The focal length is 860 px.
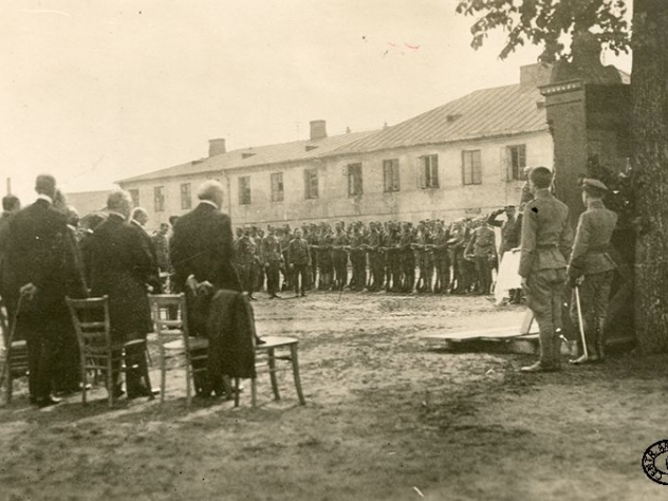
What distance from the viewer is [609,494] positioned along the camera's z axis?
14.7 feet

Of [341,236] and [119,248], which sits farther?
[341,236]

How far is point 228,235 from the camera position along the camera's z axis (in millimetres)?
7368

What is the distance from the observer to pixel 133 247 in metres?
7.55

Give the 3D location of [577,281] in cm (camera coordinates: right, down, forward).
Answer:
(244, 31, 873)

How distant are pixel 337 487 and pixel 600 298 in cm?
485

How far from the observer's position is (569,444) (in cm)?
547

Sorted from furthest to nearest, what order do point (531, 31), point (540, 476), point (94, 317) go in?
point (531, 31) > point (94, 317) > point (540, 476)

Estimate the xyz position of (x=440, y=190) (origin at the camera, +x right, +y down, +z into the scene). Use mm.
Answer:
(4221, -2375, 34451)

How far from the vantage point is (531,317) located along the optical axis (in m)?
9.99

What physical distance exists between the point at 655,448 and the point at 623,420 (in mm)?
903

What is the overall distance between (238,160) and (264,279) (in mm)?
17075

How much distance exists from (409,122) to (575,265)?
93.2 feet

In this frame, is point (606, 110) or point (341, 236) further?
point (341, 236)

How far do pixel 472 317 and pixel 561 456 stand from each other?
9.07 meters

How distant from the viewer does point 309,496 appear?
14.9ft

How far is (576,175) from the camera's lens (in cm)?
920

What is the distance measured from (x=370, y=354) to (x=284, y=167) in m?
30.8

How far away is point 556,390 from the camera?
7.29 m

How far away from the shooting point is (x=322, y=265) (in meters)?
23.8

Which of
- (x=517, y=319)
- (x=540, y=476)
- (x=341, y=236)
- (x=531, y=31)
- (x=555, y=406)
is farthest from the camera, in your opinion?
(x=341, y=236)

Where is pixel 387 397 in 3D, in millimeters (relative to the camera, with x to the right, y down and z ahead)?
(443, 1226, 7192)

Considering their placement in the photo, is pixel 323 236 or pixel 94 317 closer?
pixel 94 317
